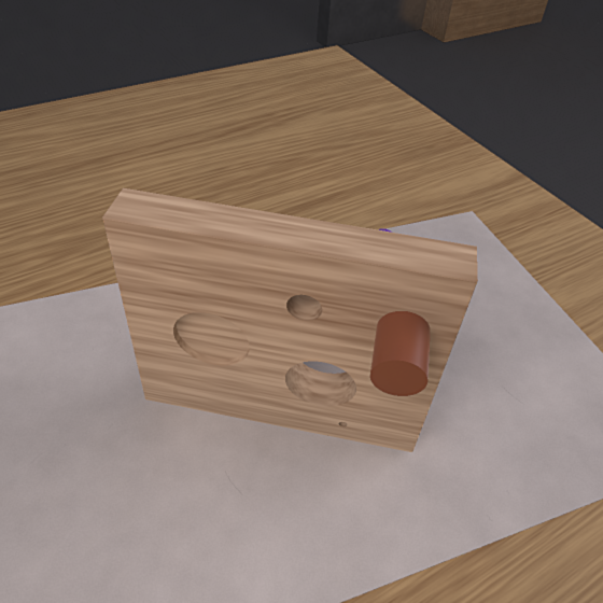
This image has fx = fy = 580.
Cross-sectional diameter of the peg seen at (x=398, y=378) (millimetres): 26
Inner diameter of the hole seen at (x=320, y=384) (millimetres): 41
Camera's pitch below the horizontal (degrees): 46
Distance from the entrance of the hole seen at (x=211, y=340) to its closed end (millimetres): 5
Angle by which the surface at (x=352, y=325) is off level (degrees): 90
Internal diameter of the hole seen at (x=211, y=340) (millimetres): 44
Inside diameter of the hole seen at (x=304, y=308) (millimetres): 18
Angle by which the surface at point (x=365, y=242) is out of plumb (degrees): 90
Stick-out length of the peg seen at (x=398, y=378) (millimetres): 31
